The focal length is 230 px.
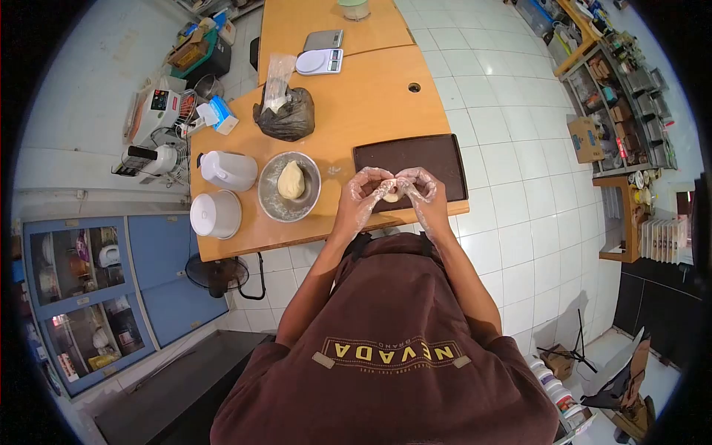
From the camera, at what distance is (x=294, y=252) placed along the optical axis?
63.14 inches

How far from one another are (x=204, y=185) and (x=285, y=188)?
1.522ft

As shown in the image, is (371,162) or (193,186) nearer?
(371,162)

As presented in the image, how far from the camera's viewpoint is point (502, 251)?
136.7 cm

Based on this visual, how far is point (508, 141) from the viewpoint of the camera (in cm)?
129.8

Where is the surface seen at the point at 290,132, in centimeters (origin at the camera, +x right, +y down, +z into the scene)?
(-25.5, -35.8, 74.3)

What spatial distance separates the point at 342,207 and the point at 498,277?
1481mm

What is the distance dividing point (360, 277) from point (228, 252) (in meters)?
0.786

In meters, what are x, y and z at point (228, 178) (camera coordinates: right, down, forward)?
(-0.435, -0.175, 0.650)

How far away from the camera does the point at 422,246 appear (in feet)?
1.647

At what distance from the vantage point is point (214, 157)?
63.9cm

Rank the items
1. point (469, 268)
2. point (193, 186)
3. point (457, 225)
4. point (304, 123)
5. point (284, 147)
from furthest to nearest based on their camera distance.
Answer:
1. point (457, 225)
2. point (193, 186)
3. point (284, 147)
4. point (304, 123)
5. point (469, 268)

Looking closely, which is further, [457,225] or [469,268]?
[457,225]

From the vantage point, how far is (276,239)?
85.2cm

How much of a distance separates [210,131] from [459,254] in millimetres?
1120

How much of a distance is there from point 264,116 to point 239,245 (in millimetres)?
537

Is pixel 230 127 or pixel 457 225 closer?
pixel 230 127

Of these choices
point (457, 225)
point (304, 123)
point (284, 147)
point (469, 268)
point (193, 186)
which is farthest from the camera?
point (457, 225)

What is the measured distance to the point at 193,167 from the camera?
2.843ft

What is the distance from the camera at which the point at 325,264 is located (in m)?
0.402

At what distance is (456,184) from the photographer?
71.7cm

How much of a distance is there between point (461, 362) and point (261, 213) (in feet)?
2.794

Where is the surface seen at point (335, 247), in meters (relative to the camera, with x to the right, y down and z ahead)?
(-0.043, 0.030, 0.398)
